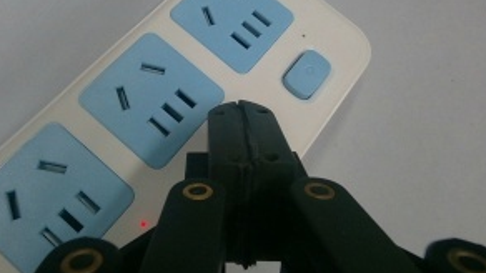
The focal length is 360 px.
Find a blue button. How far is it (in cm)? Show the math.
Position in the image: (308, 72)
Edge pixels: (293, 63), (320, 85)
Size in pixels = sqrt((320 - 293)^2 + (85 - 63)^2) = 35 px
True size ≈ 1.2 cm
Depth = focal length * true size / size in pixels = 360 * 1.2 / 35 = 12.3 cm
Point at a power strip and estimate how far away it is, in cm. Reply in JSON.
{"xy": [245, 39], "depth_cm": 12.7}
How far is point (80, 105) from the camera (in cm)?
11.1
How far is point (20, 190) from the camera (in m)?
0.100
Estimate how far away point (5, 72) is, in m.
0.142
